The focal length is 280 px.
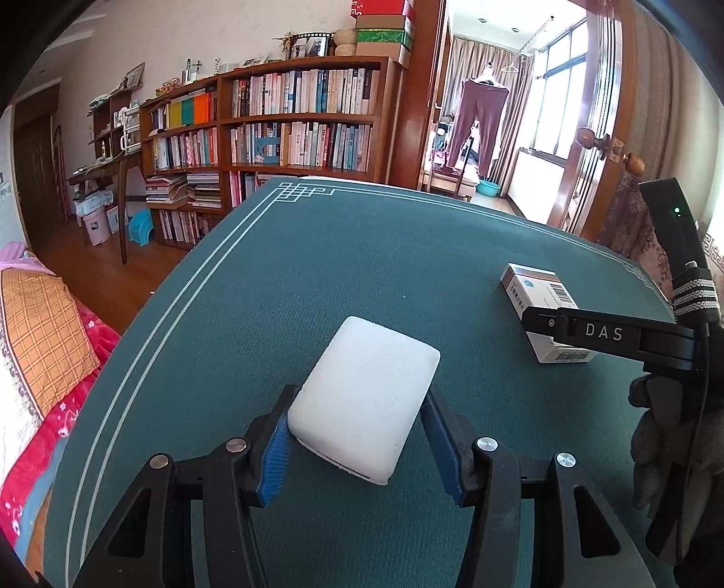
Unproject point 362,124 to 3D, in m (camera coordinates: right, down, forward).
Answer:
(-0.008, -0.775, 0.918)

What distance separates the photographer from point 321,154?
105.5 cm

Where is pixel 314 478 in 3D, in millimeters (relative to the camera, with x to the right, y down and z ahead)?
(-24, 76, 114)

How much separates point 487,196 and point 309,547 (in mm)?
4084

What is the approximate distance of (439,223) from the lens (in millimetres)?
320

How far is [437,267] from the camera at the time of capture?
250 millimetres

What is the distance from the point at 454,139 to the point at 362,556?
2.708m

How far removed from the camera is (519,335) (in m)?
0.197

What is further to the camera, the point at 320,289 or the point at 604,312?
the point at 604,312

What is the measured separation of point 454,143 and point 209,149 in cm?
200.5

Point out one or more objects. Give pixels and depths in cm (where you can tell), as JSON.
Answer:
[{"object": "white rectangular block", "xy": [367, 398], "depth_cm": 10.2}, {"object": "green table cloth", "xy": [362, 253], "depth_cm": 25.2}, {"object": "orange checked cover", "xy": [41, 344]}, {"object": "box", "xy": [539, 290], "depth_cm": 20.9}]

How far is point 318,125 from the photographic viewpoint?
96.6 centimetres

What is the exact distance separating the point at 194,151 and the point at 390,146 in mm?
1108

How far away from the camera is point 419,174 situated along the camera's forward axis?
1.157m

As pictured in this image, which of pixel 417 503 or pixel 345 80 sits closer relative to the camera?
pixel 417 503

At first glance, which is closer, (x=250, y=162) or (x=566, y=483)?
(x=566, y=483)

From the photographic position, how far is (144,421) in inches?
4.57

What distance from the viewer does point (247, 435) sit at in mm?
84
